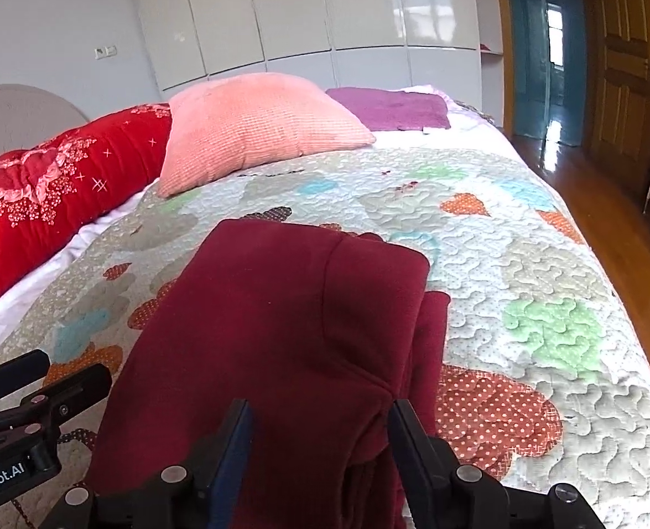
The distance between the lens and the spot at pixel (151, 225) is 20.0 inches.
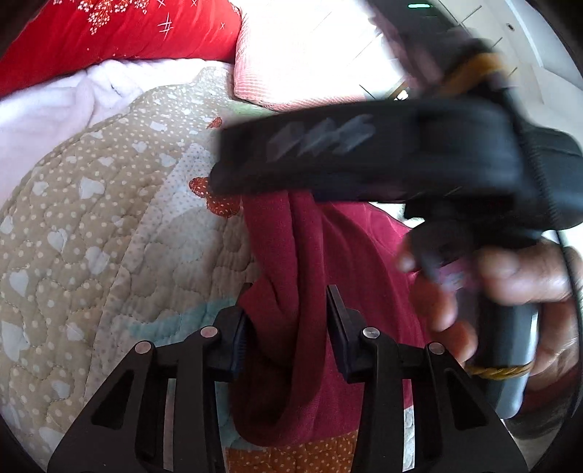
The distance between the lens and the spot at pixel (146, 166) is 5.2 inches.
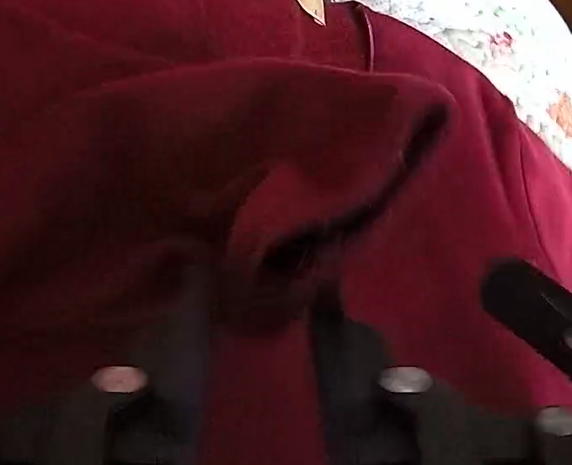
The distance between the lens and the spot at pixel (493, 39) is 14.5 inches.
